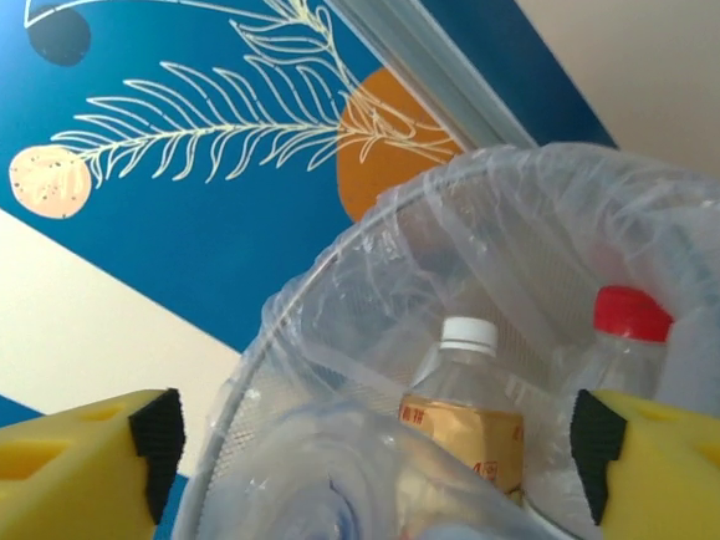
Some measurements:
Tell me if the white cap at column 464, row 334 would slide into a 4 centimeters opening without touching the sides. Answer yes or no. yes
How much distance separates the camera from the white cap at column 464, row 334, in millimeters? approx. 260 millimeters
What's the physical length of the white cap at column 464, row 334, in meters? approx. 0.028 meters
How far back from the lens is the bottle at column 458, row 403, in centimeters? approx. 23.7 centimeters
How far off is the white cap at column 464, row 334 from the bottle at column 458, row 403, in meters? approx. 0.038 meters
